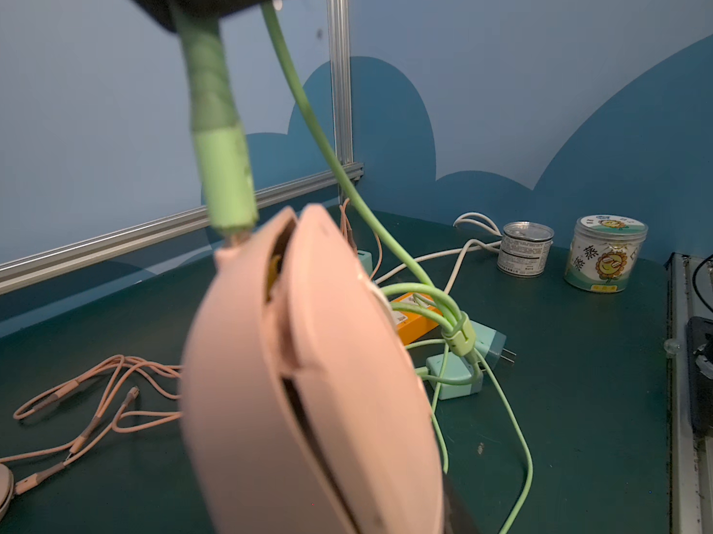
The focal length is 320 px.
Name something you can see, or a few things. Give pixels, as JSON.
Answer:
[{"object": "pink wireless mouse", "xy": [308, 382]}, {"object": "green cable plug", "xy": [223, 181]}]

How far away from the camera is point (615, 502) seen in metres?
0.23

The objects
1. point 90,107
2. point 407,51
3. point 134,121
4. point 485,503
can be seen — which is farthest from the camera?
point 407,51

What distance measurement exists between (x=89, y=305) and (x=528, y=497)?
0.58 metres

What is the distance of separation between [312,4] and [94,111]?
47.1 cm

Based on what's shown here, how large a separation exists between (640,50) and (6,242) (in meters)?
0.95

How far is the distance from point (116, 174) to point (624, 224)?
764mm

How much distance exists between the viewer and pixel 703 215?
0.52 metres

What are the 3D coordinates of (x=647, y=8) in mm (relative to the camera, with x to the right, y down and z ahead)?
(417, -345, 499)

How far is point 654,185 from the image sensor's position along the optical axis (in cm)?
54.6

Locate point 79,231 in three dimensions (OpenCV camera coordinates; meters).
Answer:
(-0.431, -0.051, 0.506)

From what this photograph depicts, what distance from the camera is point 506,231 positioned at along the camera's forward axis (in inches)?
20.38

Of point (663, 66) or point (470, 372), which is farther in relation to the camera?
point (663, 66)

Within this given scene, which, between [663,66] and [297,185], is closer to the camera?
[663,66]

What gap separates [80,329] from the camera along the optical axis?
0.42 meters

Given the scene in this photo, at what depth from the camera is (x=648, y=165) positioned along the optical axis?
54.4cm

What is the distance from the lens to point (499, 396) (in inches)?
12.19

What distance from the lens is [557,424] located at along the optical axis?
0.28 metres
